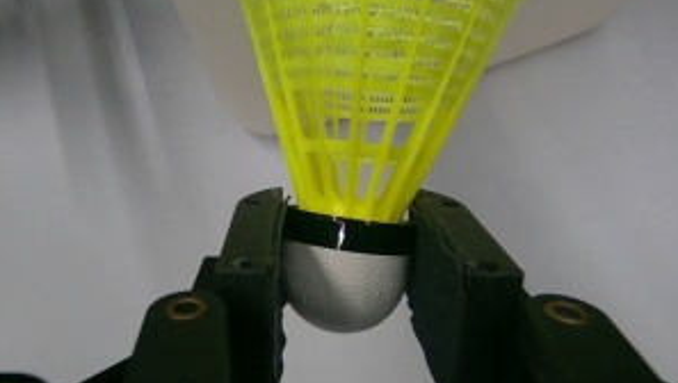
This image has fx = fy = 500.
Of the two, the spot at pixel column 3, row 279 and the yellow shuttlecock @ column 380, row 55, the one nearest the camera is the yellow shuttlecock @ column 380, row 55.
In this image, the depth of the spot at pixel column 37, row 178 is roughly 28cm.
The range from the camera to the spot at pixel column 46, row 281 is 25cm.
